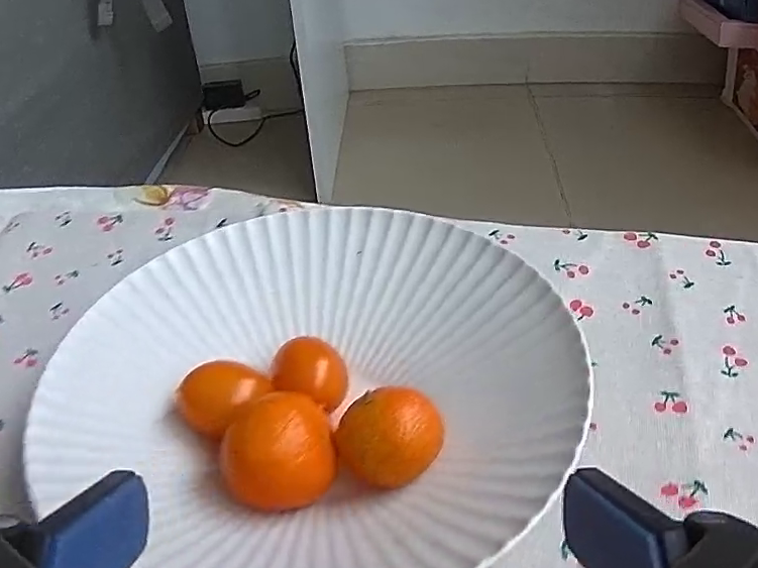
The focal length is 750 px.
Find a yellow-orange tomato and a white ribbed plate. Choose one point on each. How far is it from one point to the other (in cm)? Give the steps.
Yellow-orange tomato: pixel (212, 392), depth ~ 28.0 cm
White ribbed plate: pixel (425, 306), depth ~ 31.7 cm
Gap in the image plane ~ 9.0 cm
Depth gap = 31.7 - 28.0 = 3.7 cm
Distance = sqrt(gap in the image plane**2 + depth gap**2) = sqrt(9.0**2 + 3.7**2) = 9.7 cm
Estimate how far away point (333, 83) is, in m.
1.130
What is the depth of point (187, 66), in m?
1.152
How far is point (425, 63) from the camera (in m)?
1.288
